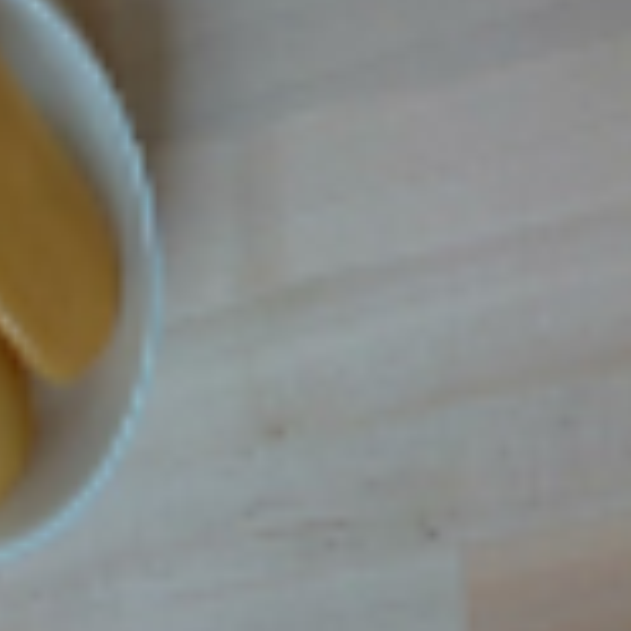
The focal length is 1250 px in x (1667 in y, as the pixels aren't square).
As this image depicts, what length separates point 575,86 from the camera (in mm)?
337

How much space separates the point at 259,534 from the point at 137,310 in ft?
0.272

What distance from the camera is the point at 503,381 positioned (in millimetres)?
361

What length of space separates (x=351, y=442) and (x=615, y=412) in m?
0.075

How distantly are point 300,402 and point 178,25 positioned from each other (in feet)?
0.286

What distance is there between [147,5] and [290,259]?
64 millimetres

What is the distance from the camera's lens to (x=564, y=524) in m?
0.376

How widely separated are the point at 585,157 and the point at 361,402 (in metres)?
0.077

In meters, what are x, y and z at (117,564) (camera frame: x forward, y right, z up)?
(0.369, -0.059, -0.056)

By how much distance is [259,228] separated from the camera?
341mm

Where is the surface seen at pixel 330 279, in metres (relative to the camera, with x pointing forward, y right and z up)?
(0.348, 0.004, 0.007)

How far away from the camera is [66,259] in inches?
12.03

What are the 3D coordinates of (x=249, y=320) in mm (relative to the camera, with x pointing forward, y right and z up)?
(349, -18, -1)

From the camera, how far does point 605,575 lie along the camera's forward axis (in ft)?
1.257

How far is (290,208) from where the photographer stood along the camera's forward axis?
1.117ft

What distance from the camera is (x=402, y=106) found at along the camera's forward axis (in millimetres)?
335

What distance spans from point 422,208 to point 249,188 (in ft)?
0.153

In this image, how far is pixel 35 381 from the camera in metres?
0.330
